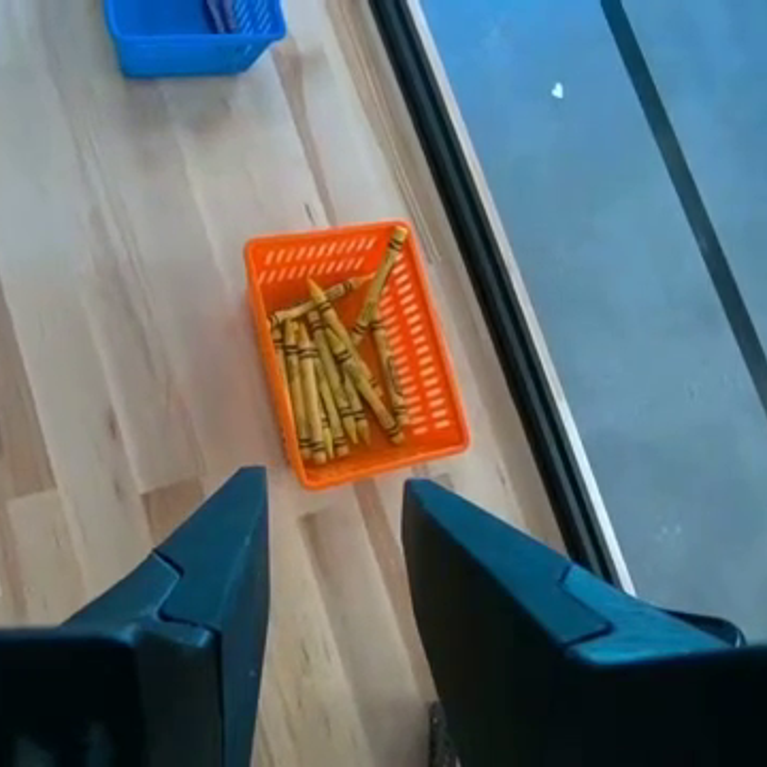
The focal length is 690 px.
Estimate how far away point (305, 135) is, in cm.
50.3
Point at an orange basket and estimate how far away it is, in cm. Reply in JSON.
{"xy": [339, 254], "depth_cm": 44.6}
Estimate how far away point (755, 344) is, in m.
1.780
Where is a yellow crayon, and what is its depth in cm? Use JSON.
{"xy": [399, 231], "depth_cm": 43.9}
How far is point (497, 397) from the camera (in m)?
0.503
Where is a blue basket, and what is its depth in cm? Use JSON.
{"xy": [169, 43], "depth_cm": 43.9}
